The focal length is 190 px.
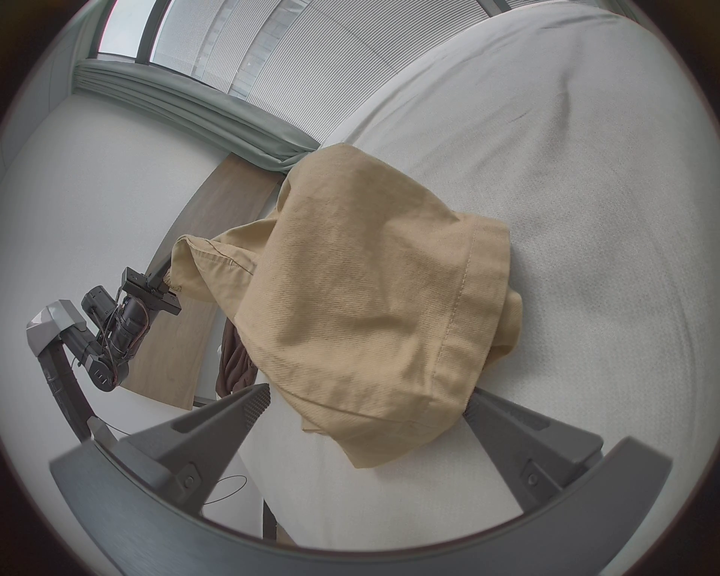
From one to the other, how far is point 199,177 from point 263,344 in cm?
137.6

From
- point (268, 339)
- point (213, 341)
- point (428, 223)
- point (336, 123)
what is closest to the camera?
point (268, 339)

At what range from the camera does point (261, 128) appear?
867mm

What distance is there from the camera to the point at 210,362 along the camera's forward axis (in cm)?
71.2

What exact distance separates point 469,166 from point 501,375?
0.164 metres

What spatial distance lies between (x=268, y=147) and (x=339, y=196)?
1.336 m

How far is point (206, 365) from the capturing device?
0.697 meters

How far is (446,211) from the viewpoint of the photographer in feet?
0.320

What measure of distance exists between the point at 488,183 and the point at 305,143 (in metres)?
1.313

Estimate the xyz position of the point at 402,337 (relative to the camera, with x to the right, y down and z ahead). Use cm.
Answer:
(1.7, 1.9, 7.6)

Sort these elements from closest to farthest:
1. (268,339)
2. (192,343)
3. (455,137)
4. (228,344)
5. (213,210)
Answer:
1. (268,339)
2. (455,137)
3. (228,344)
4. (192,343)
5. (213,210)

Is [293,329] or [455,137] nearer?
[293,329]

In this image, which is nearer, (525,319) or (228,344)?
(525,319)

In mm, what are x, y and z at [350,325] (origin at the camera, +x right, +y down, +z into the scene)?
(-3, 14, 74)

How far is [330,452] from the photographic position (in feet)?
0.456

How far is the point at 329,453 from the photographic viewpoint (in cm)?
13.9

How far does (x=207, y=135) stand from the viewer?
0.814 meters

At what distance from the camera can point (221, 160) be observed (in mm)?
949

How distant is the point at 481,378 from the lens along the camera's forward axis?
8.8 cm

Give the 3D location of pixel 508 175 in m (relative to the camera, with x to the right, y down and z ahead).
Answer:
(0.110, -0.084, 0.108)

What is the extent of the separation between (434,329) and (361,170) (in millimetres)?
82

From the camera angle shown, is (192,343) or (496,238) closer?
(496,238)

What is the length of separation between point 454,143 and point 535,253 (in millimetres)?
151
